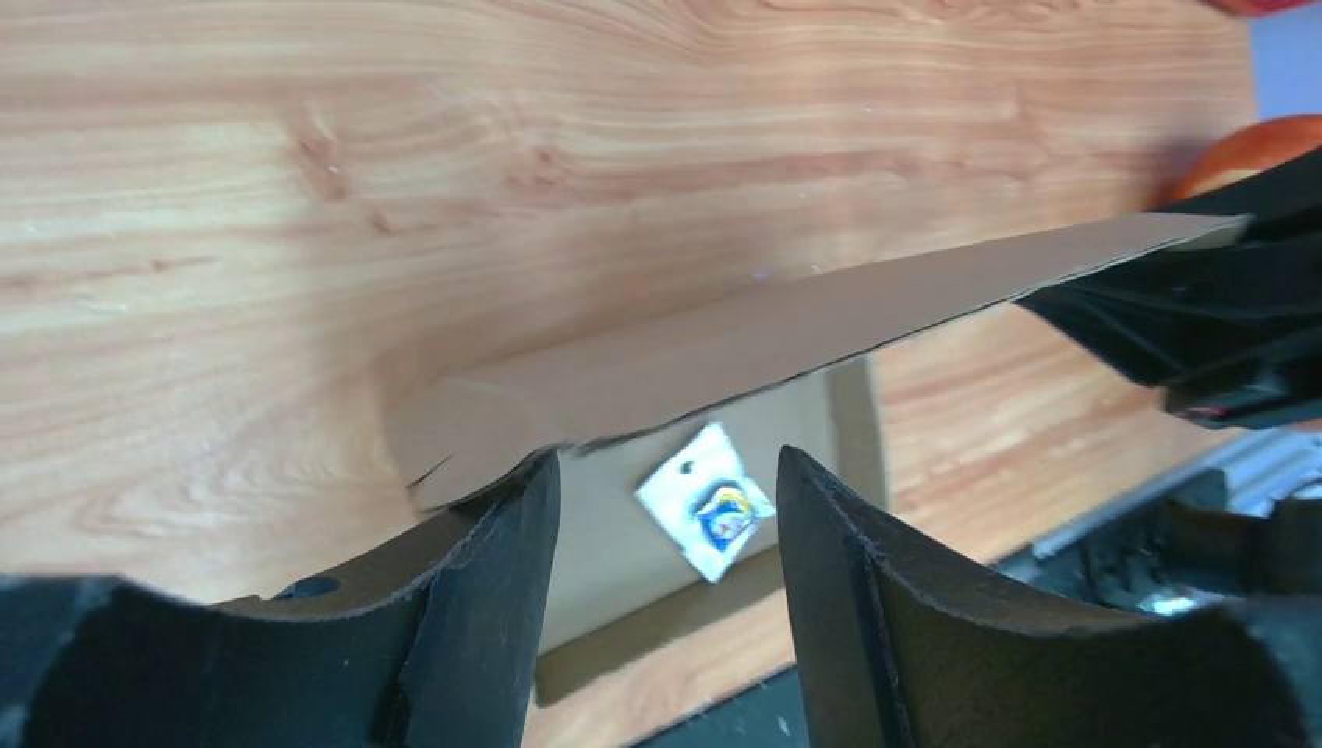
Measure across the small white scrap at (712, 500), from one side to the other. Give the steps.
Real size ≈ 4.9 cm
Edges: (672, 537), (744, 473)
Size in pixels = √((744 - 672)² + (537 - 473)²) = 96 px
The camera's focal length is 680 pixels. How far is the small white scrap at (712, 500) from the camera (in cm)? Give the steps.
Distance = focal length × real size / size in pixels = 680 × 4.9 / 96 = 34.7 cm
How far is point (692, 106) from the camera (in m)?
0.340
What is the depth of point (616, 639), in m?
0.315
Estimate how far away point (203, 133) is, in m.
0.244
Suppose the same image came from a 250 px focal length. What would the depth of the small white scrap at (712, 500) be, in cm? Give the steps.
Distance = focal length × real size / size in pixels = 250 × 4.9 / 96 = 12.8 cm
